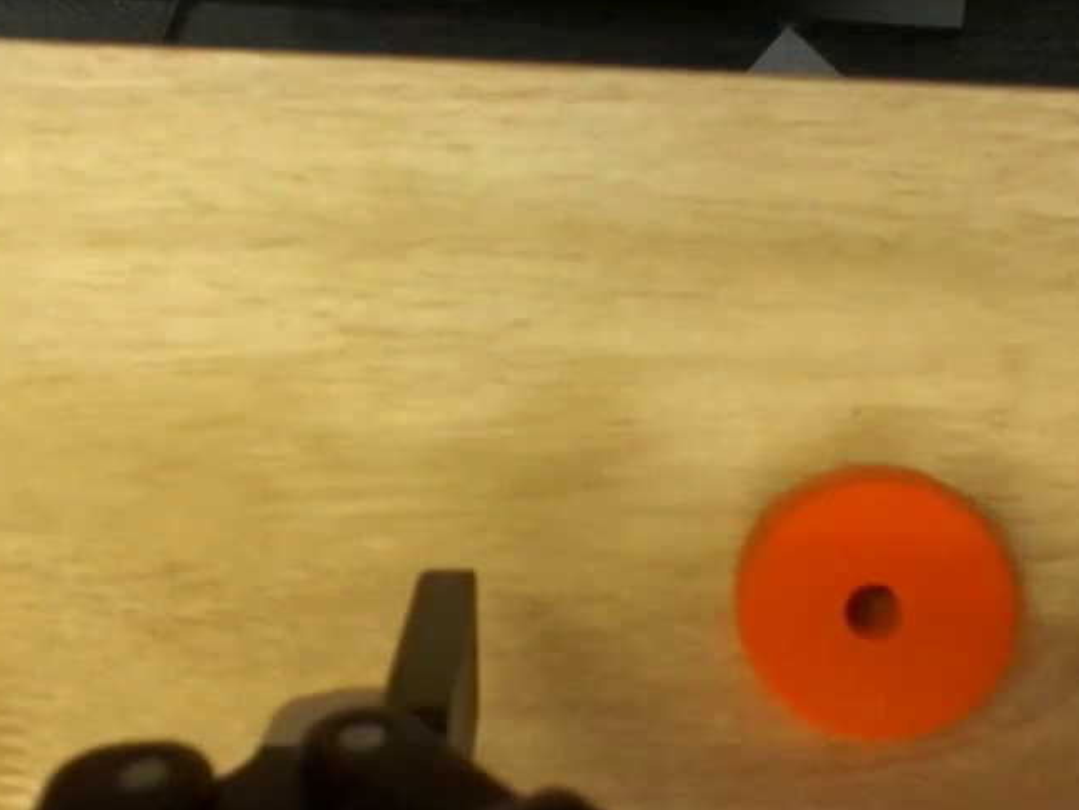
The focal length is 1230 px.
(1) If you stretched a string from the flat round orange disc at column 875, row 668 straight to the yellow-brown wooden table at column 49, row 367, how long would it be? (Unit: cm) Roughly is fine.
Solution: 13 centimetres
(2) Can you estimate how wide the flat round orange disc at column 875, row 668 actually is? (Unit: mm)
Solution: 38 millimetres
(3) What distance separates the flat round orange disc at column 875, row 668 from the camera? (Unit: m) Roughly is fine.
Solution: 0.16 metres
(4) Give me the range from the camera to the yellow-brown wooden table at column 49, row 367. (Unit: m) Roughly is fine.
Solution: 0.18 metres
